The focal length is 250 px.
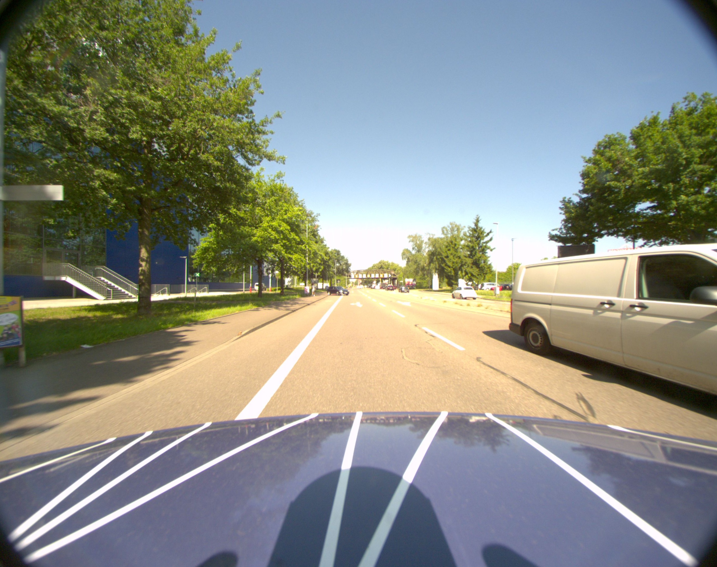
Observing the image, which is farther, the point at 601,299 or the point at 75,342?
the point at 75,342

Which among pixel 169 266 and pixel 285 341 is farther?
pixel 169 266

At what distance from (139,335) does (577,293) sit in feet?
35.4

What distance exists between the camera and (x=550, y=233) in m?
21.8

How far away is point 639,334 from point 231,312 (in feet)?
46.5

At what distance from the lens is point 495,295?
21.2ft

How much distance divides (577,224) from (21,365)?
28007mm

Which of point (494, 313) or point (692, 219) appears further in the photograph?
point (692, 219)

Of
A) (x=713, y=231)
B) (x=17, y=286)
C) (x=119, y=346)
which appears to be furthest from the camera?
(x=17, y=286)

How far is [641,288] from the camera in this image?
14.6 feet

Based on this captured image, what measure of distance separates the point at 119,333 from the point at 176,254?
109 feet

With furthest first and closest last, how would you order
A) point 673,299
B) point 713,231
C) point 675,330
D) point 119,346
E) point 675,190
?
1. point 713,231
2. point 675,190
3. point 119,346
4. point 673,299
5. point 675,330

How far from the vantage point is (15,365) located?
4297 mm

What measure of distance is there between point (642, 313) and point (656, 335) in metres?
0.30

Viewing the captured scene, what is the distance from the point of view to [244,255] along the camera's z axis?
2289cm

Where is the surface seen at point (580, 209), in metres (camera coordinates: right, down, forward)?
(16.89, -5.90, 19.27)

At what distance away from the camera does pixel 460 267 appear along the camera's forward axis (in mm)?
52180

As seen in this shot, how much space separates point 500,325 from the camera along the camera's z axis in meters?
6.22

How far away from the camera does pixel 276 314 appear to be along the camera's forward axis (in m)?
13.3

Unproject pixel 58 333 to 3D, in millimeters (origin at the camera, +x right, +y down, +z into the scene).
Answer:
(-10498, 1643, 8764)

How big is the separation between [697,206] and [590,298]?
681 inches

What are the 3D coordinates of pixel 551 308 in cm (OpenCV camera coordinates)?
(353, 41, 465)

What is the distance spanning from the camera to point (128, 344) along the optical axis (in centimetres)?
670
